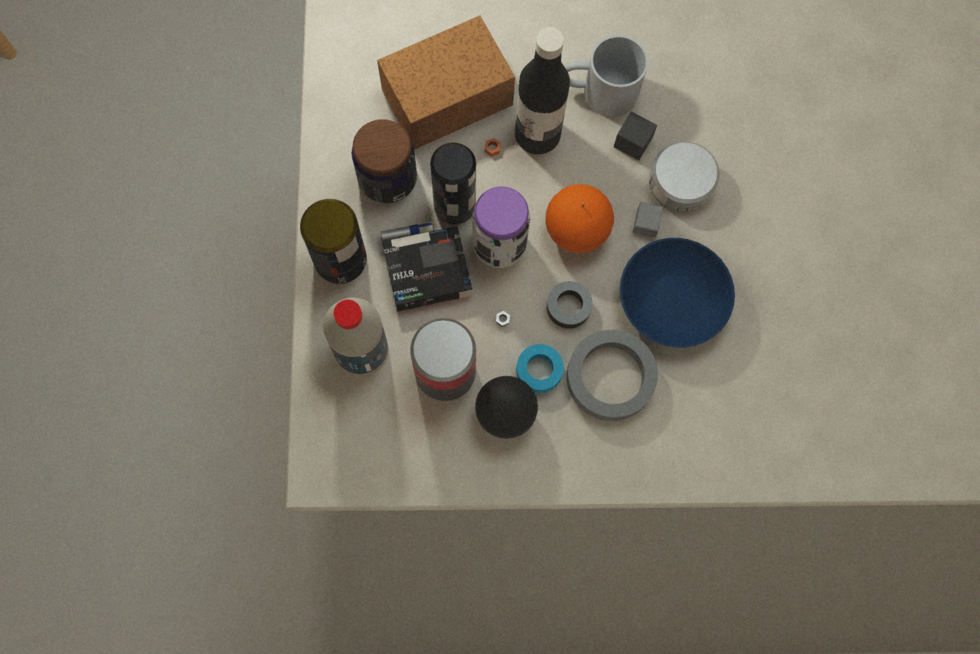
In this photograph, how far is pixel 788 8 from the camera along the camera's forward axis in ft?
4.817

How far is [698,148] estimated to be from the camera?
1.371 m

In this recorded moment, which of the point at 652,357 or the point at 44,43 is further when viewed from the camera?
the point at 44,43

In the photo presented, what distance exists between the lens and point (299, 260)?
135.8cm

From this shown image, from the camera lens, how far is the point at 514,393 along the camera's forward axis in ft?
4.079

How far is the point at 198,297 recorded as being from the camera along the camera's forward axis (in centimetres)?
205.8

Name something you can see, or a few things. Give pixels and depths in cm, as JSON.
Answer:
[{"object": "box", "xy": [427, 269], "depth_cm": 133.0}, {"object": "bottle", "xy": [356, 336], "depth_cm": 119.4}]

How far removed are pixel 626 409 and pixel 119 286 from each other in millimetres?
1172

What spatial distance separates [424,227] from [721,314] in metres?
0.381

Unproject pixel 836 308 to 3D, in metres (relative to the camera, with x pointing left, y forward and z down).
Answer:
(-0.431, 1.353, -0.023)

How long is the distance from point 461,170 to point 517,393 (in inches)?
10.40

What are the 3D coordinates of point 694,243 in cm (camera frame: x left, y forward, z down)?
(-25.1, 133.7, -10.3)

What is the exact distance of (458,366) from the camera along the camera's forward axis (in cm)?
121.1

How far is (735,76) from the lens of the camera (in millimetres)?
1439

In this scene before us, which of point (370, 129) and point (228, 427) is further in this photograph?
point (228, 427)

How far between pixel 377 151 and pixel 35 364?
1048 millimetres

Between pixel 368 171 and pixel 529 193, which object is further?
pixel 529 193

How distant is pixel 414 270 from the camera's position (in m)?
1.329
